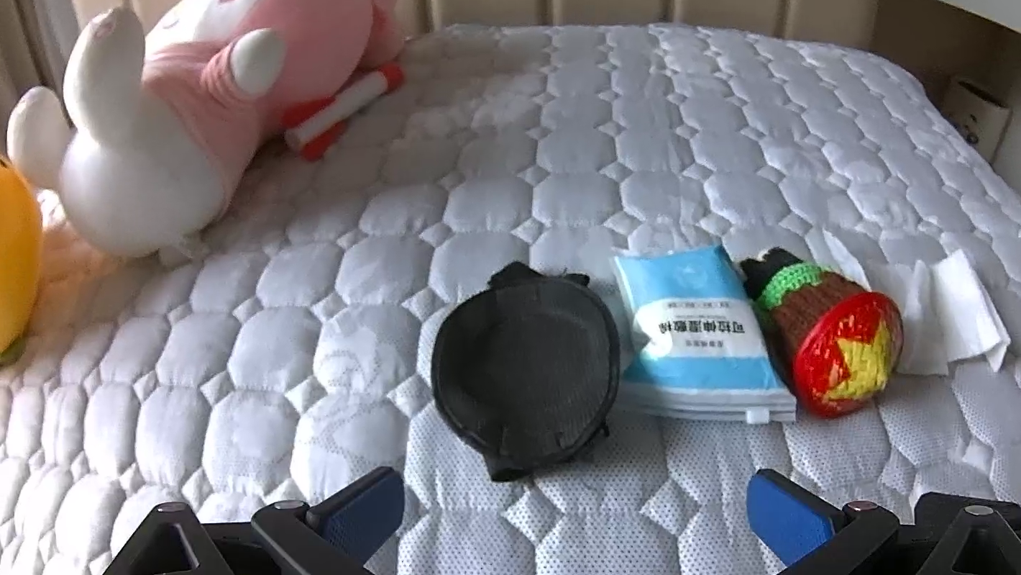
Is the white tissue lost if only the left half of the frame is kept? yes
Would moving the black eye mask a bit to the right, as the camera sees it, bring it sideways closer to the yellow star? yes
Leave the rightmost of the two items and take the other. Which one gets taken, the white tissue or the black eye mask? the black eye mask
